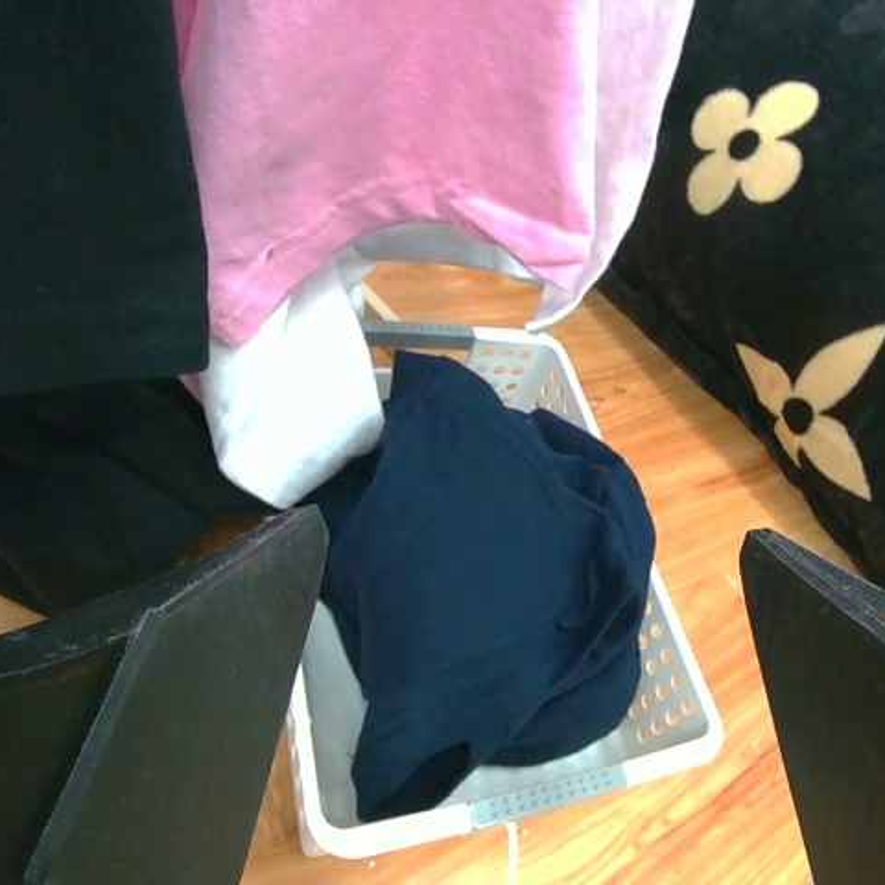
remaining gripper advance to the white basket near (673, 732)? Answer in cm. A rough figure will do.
5
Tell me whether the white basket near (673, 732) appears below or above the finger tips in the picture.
below
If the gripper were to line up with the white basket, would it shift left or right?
right
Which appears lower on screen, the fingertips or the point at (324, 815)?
the point at (324, 815)
